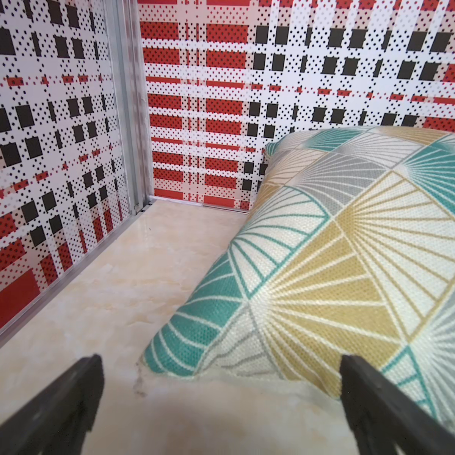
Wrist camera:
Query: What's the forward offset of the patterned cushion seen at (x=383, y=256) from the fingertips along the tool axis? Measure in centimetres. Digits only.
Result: 6.0
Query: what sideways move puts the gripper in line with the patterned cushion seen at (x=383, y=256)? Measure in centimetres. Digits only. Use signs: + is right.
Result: 9.3
